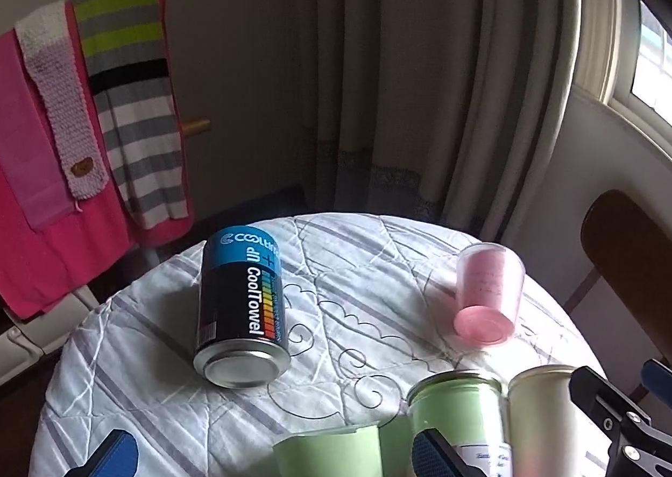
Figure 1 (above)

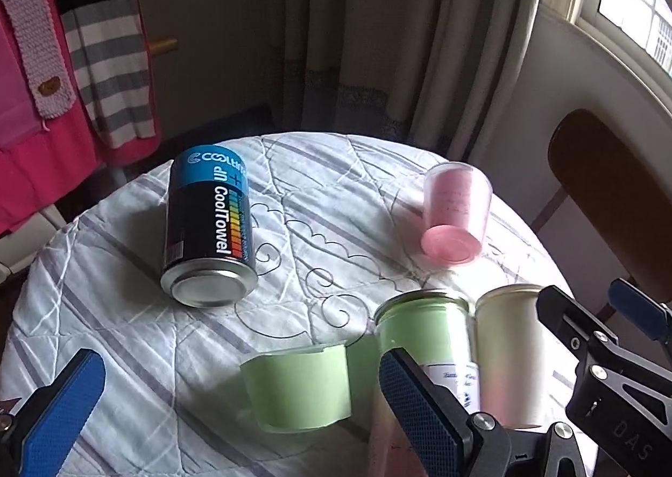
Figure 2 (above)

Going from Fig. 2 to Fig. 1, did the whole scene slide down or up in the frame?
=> down
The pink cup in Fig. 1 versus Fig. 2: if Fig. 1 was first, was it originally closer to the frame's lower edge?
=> yes
